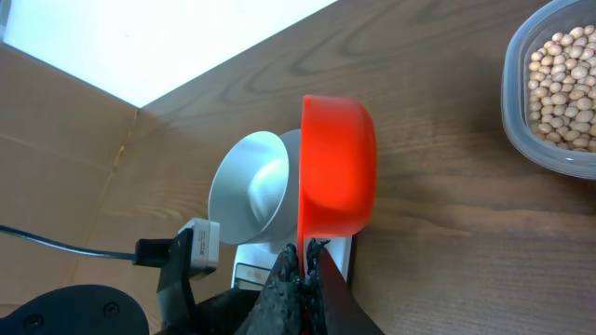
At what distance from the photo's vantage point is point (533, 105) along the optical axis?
182 millimetres

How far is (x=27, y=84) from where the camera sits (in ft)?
2.57

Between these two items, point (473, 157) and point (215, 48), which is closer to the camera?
point (473, 157)

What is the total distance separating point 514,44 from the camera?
0.625 ft

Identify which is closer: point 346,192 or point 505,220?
point 346,192

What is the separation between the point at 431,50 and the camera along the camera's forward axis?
12.43 inches

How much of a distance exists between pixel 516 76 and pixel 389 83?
6.28 inches

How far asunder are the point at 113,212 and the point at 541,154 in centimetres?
88.2

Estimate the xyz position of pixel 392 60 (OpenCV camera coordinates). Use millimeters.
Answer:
(112, -122, 347)

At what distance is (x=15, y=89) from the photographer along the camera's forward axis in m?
0.77

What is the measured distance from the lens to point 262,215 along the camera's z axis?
336 mm

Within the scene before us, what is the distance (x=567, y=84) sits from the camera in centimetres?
17.9

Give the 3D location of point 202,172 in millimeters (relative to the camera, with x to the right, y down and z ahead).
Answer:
(-167, 12, 545)

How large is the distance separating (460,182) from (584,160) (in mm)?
102

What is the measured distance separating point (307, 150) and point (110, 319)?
0.12m

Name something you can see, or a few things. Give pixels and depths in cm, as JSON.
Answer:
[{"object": "red scoop", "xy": [337, 159], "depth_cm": 9.1}]

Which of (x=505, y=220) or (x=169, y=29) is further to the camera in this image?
(x=169, y=29)

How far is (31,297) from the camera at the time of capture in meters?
0.76
